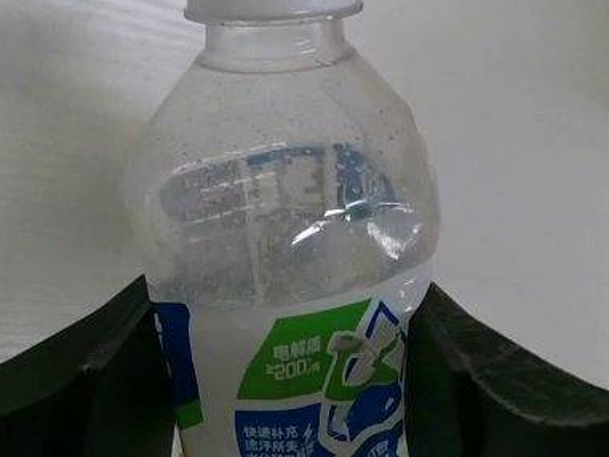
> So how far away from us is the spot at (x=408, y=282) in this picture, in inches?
About 4.6 inches.
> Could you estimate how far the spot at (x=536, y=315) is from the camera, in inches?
About 13.9 inches.
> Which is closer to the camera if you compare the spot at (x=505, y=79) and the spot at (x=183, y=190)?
The spot at (x=183, y=190).
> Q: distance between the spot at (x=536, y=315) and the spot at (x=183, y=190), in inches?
About 11.4 inches.
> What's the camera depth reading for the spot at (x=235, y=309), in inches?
About 4.2 inches.
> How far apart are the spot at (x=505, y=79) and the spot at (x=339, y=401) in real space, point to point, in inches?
About 9.0 inches.
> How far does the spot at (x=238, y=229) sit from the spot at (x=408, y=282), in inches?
About 1.3 inches.
